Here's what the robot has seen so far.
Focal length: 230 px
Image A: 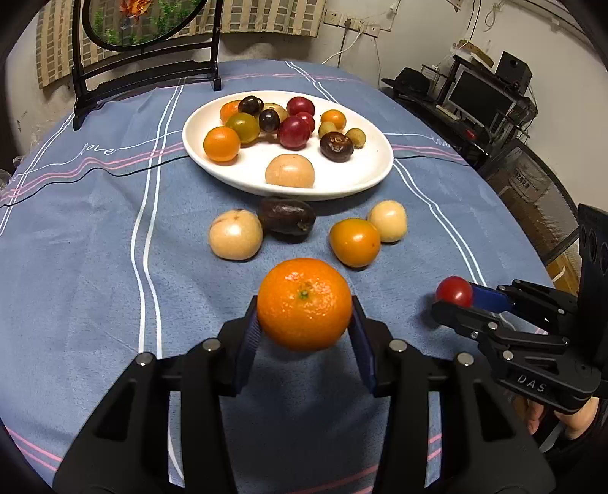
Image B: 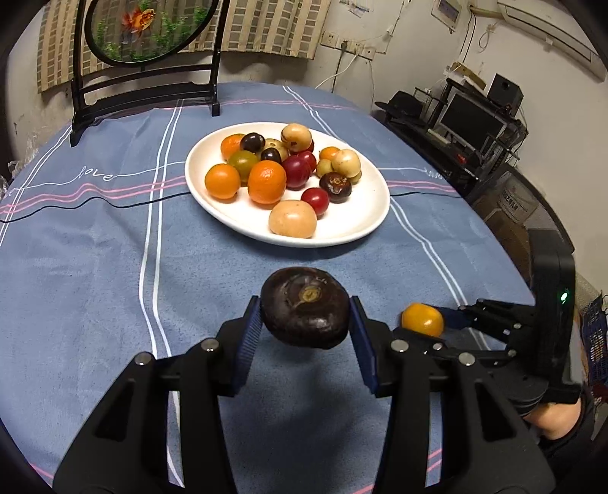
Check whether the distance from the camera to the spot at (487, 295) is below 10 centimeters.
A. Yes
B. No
B
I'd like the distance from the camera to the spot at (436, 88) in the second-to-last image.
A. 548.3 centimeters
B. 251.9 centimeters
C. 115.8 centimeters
C
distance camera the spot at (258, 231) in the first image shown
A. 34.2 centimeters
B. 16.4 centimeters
B
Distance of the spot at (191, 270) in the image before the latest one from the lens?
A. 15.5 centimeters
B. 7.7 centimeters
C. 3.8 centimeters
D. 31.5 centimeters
A
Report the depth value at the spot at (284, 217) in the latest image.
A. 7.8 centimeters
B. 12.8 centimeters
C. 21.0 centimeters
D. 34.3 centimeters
C
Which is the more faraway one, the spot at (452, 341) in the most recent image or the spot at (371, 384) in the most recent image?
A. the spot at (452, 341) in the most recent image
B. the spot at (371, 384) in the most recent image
A
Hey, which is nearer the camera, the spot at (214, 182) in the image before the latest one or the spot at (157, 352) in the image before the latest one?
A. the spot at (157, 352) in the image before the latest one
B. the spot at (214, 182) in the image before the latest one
A
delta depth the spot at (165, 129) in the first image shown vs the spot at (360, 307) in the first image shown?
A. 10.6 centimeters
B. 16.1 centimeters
B
